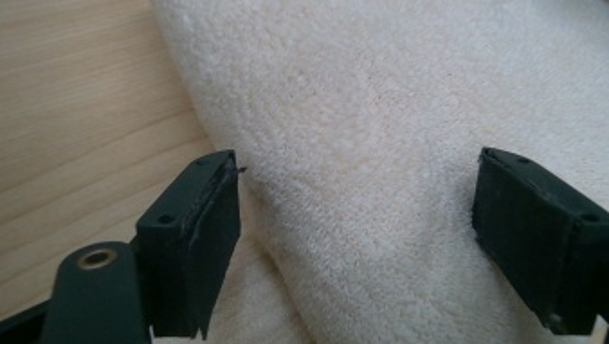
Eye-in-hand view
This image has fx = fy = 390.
How far is the spot at pixel (27,224) from where the picture was taken?
Answer:
around 12.3 cm
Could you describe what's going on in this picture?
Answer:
A pale, fluffy cloth that looks like a towel lies on a light wood-grain surface and fills much of the view. Two dark gripper fingers reach in from the left and right, with the cloth between them.
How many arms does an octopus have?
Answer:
Eight arms
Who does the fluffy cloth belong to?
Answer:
I can't tell who owns it from a photo.
What's the camera's distance to the towel at (368,119)?
Answer:
around 9.3 cm
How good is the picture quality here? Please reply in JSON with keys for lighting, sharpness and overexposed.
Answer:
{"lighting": "soft and rather dim", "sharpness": "slightly soft", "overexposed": false}
